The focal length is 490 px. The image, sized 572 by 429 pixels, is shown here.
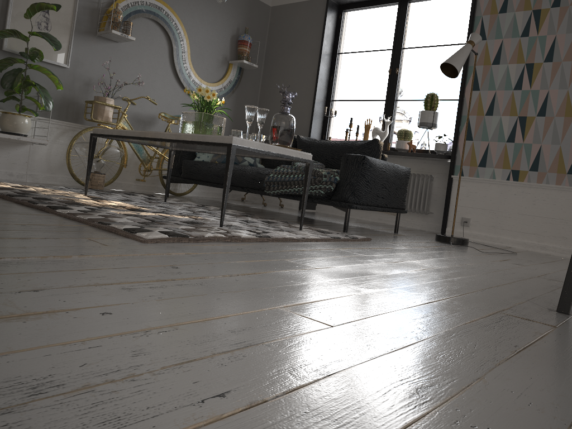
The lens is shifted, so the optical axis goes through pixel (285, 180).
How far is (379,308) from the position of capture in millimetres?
1313

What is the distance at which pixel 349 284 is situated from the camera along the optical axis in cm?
161

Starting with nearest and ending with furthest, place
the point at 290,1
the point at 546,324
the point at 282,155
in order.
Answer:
the point at 546,324 → the point at 282,155 → the point at 290,1

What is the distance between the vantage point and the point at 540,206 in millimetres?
4326

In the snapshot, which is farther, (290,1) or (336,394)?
(290,1)

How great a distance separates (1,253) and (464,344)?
121cm

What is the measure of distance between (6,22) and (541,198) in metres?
4.82

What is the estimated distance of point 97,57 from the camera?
483cm

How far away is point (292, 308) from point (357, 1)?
17.7ft

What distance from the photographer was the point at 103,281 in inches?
47.4

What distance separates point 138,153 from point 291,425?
4738mm

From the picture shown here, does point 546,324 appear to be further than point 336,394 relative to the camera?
Yes

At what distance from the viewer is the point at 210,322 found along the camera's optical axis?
0.99 meters

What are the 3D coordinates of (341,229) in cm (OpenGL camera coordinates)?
(44, -38, -389)

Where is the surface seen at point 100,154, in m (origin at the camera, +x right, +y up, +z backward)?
(-1.63, 0.23, -4.32)

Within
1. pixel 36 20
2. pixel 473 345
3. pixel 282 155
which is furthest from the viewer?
pixel 36 20

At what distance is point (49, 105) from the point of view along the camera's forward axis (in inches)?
165

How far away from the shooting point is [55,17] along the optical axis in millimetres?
4462

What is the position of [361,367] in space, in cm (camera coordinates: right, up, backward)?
(13, -32, -84)

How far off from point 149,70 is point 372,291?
4417mm

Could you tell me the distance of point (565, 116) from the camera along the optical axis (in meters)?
4.27

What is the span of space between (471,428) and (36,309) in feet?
2.50

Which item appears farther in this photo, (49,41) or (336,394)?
(49,41)
